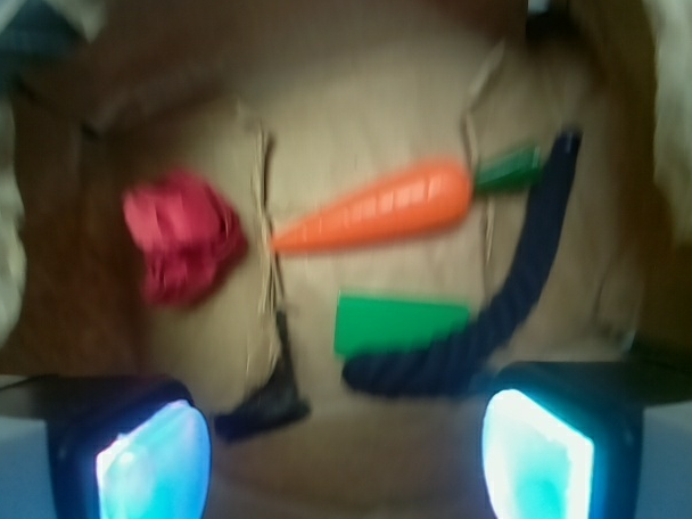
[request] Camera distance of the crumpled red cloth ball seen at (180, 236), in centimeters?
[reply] 14.6 cm
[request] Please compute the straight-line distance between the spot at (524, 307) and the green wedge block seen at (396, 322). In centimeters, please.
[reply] 5.8 cm
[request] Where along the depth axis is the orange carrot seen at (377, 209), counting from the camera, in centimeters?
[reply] 17.3 cm
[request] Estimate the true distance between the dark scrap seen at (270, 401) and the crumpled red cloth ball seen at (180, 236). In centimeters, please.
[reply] 9.5 cm
